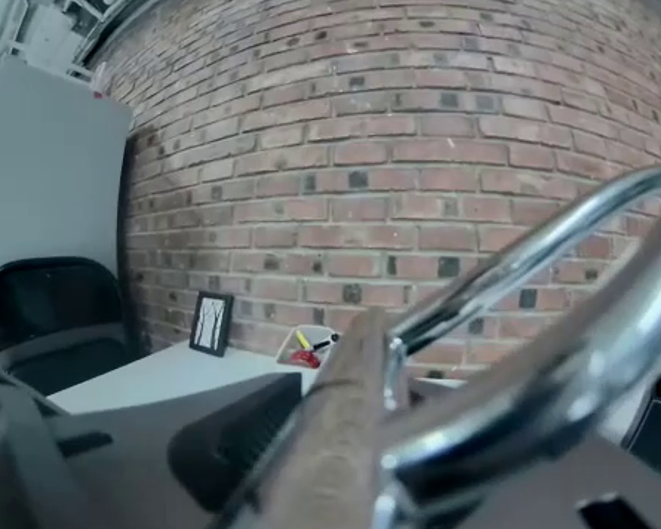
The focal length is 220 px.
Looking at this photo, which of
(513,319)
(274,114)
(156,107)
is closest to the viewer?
(513,319)

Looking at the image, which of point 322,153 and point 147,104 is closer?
point 322,153

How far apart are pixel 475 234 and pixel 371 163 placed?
24.9 cm

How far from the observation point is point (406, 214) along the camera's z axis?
1.372 feet

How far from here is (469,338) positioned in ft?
1.318

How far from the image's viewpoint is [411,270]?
1.390 feet

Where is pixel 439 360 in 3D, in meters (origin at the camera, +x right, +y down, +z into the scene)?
(0.227, 0.201, 0.419)

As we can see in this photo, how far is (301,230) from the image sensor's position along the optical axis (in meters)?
0.473

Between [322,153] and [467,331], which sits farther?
[322,153]

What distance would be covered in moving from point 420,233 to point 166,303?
2.404 feet

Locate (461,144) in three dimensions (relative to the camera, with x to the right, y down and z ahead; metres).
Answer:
(0.262, -0.240, 0.379)

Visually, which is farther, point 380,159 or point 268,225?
point 268,225

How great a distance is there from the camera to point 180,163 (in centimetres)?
55.6

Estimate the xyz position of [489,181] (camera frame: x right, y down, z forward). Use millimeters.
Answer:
(313, -163, 372)

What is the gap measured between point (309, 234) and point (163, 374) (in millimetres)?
433

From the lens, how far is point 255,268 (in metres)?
0.509

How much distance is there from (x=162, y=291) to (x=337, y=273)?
56.5 cm

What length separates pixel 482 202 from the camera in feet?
1.245

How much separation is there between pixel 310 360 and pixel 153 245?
620 mm

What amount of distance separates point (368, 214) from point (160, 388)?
530mm

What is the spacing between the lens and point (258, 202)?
0.495 meters

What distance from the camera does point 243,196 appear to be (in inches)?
19.88

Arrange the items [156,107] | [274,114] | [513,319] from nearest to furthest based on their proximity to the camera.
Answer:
[513,319] < [274,114] < [156,107]
